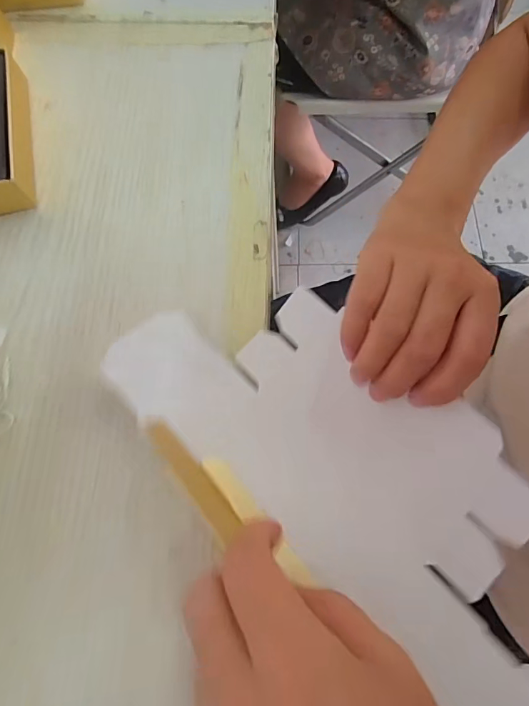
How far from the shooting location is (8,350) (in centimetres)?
27.3

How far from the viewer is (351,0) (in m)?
0.542

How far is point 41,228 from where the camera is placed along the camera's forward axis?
290 millimetres

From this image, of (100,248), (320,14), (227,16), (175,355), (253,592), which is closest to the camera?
(253,592)

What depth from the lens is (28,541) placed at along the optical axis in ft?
0.848

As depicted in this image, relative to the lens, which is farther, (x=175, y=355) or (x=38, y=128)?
(x=38, y=128)

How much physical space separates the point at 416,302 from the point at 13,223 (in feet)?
0.836

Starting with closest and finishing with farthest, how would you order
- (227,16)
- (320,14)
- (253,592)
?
(253,592)
(227,16)
(320,14)

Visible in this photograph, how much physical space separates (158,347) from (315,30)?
0.565 metres

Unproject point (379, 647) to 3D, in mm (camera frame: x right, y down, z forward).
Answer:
(41, 95, 174)

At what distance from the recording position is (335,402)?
0.240m

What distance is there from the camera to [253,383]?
254 mm

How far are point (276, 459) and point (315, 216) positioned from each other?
88.1 centimetres

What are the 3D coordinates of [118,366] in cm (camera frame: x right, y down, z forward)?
(-7.4, 0.2, 24.8)

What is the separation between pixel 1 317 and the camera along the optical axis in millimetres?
280

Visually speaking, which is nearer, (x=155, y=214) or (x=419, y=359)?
(x=419, y=359)

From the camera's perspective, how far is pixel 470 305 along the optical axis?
19.5 cm

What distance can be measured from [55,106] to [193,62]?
107 millimetres

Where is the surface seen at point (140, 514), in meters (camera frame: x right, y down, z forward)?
(-0.058, 0.073, 0.250)

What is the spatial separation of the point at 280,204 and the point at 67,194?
2.542 ft

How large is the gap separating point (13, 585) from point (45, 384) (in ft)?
0.303

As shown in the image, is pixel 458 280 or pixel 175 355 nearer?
pixel 458 280

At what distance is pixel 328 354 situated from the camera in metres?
0.245
